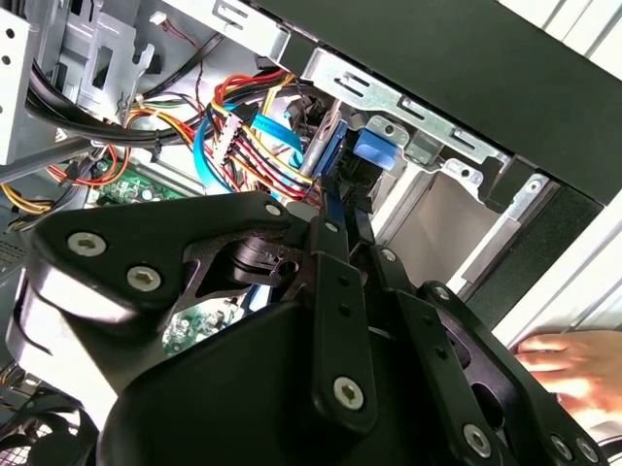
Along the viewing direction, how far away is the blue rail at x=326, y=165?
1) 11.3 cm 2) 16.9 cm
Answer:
2
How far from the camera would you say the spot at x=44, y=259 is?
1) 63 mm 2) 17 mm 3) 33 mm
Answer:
1
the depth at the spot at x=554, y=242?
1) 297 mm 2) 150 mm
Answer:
2
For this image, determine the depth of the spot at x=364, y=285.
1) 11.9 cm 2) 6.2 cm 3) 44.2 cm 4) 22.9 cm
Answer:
1
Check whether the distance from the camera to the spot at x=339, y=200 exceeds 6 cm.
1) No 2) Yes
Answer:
2
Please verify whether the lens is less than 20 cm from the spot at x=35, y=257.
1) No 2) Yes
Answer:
2
